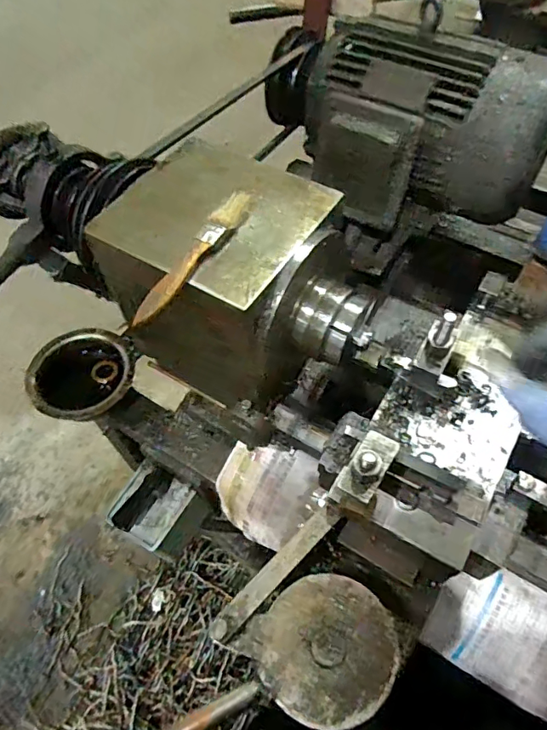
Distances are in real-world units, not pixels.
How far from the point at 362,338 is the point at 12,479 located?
132.3 centimetres

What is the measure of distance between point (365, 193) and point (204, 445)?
38.2 centimetres

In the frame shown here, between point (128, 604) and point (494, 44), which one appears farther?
point (128, 604)

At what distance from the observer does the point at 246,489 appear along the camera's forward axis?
0.606m

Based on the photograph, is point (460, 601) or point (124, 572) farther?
point (124, 572)

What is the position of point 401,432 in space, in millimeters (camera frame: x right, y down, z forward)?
(109, 58, 421)

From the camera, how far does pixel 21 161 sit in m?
0.555

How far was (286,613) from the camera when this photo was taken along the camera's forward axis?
0.378 metres

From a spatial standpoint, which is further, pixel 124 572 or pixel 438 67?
pixel 124 572

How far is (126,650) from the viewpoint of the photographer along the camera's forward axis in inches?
44.47

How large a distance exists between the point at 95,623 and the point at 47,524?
0.991 feet

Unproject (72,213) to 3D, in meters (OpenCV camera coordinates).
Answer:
(-0.217, -0.163, 0.546)

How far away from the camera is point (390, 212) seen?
61.9 centimetres

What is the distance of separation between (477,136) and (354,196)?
154 millimetres

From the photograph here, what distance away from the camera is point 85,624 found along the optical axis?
117.4 cm

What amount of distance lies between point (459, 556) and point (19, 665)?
117.9 centimetres

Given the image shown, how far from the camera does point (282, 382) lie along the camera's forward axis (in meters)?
0.541

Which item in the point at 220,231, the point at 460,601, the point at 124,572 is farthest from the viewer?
the point at 124,572

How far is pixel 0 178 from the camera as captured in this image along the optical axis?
56.5 centimetres

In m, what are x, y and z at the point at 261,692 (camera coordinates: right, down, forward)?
(-0.009, 0.236, 0.355)

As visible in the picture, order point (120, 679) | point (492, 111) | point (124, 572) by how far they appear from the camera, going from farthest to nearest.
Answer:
point (124, 572)
point (120, 679)
point (492, 111)

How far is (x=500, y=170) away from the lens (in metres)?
0.570

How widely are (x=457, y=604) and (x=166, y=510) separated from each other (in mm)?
369
